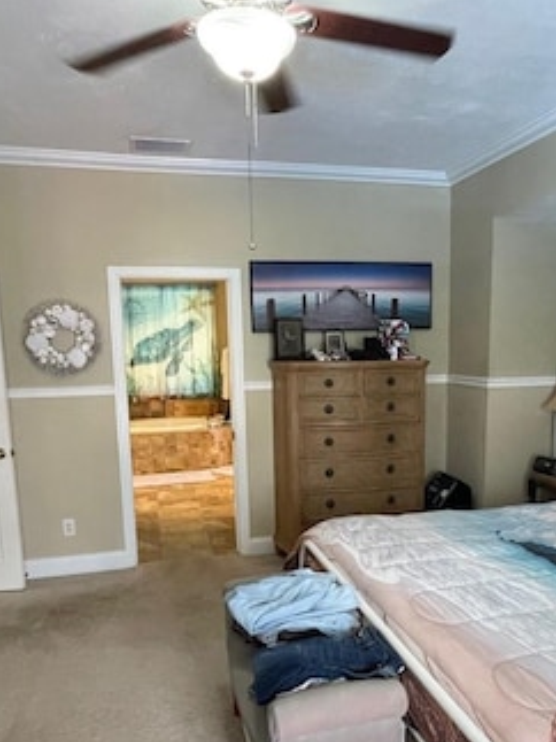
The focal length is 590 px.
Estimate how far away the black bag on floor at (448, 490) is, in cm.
448.0
